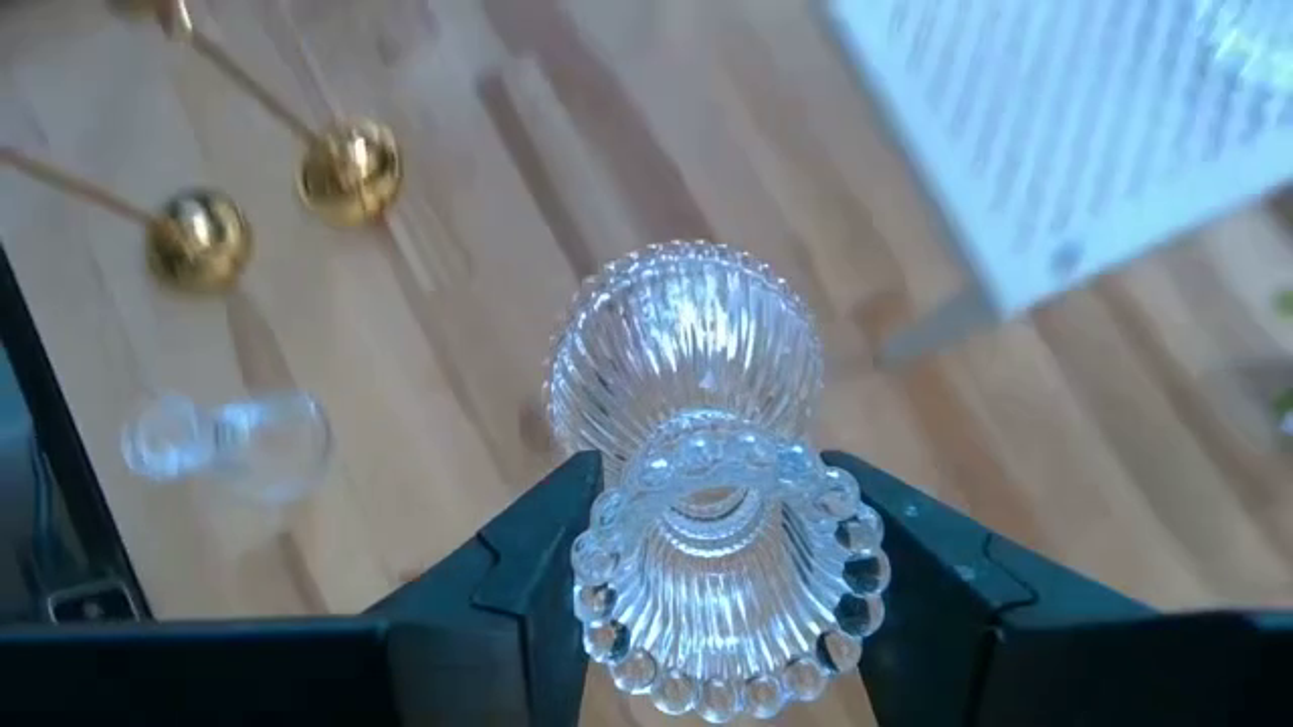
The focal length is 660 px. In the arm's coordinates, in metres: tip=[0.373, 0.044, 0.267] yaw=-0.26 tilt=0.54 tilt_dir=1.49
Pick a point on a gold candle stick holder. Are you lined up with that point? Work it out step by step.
Gold candle stick holder: at (194, 231)
Spot straight below the gripper: (724, 478)
Gap right in the picture ≈ -0.330 m
Gap up in the picture ≈ 0.153 m
Picture right, in the arm's axes = (cos(yaw), sin(yaw)) = (cos(-0.26), sin(-0.26)) = (0.966, -0.257)
Picture up, in the arm's axes = (-sin(yaw), cos(yaw)) = (0.257, 0.966)
Move = gap right × picture right + gap up × picture up = -0.330 × (0.966, -0.257) + 0.153 × (0.257, 0.966) = (-0.279, 0.233) m
Target = tip + move = (0.373, 0.044) + (-0.279, 0.233) = (0.094, 0.277) m
Length of the move = √((-0.279)² + 0.233²) = 0.363 m
Lined up (within 0.02 m)? 0.363 ≥ 0.02, so no
